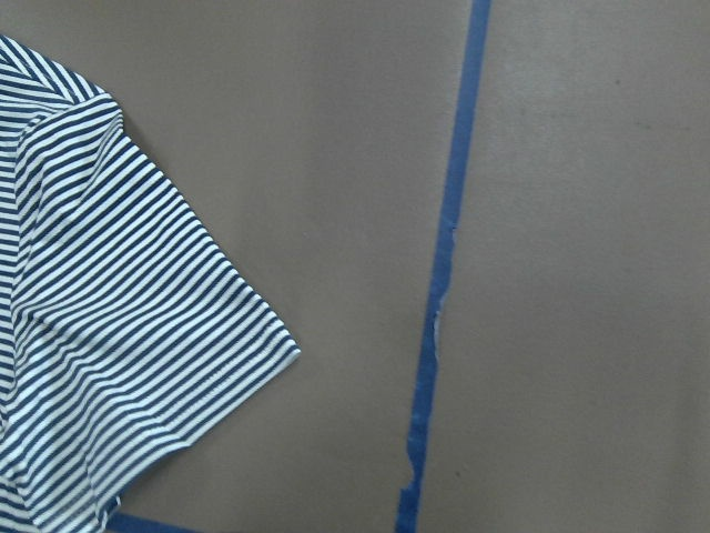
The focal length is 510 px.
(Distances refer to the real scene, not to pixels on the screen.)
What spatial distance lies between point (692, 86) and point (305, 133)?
20.8cm

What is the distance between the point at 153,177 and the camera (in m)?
0.295

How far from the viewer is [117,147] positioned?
0.293 metres

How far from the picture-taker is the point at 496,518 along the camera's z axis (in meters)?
0.245

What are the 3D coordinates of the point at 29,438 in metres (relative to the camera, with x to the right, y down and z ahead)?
(-0.175, 0.093, 0.274)

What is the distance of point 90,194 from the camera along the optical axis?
11.47 inches

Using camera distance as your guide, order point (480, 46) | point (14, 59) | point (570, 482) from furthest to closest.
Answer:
point (14, 59) > point (480, 46) > point (570, 482)

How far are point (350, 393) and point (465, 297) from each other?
7.7 centimetres

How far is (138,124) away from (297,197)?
10.9 centimetres

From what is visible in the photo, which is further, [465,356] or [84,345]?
[84,345]

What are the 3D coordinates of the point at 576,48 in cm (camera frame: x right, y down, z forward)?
(12.0, -11.8, 28.0)

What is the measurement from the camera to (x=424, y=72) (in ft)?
0.945

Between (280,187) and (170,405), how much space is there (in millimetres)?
132

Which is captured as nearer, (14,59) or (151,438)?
(151,438)

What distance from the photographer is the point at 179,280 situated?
284 millimetres

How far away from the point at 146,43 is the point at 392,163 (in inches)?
6.73

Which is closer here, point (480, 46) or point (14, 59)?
point (480, 46)

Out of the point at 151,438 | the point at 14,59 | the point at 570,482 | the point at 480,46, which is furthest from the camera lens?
the point at 14,59

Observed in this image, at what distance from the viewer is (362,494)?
10.00 inches

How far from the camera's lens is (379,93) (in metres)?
0.289

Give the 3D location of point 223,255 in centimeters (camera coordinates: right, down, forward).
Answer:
(-7.3, -0.5, 28.3)

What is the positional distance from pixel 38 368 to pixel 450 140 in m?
0.258

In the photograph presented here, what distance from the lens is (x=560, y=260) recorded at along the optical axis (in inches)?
10.31
